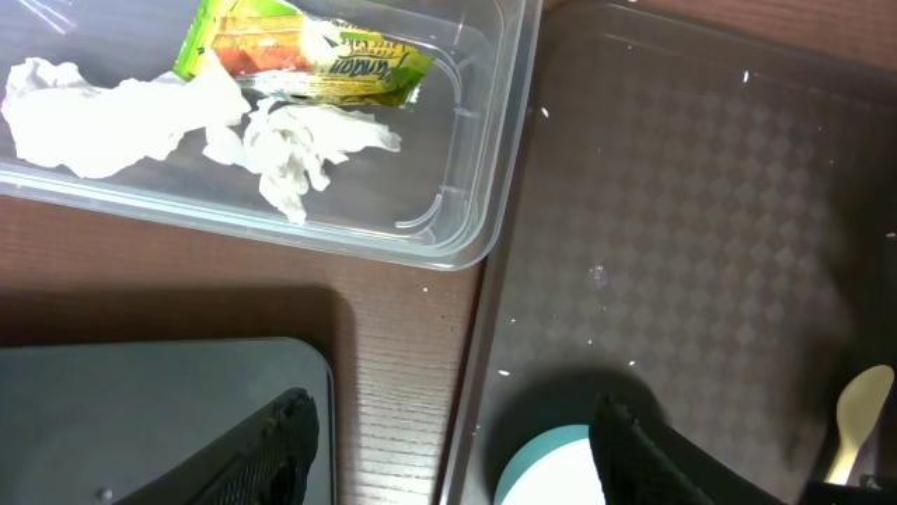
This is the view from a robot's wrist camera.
**Question:** Advance the TCP 9.7 centimeters along its approach direction: would it remain short of the brown tray seen at (690, 286)?
**Answer:** Yep

**Question:** In which direction and by how much should the end effector translate sideways to align with the brown tray seen at (690, 286) in centimeters?
**Answer:** 15.1 centimeters to the right

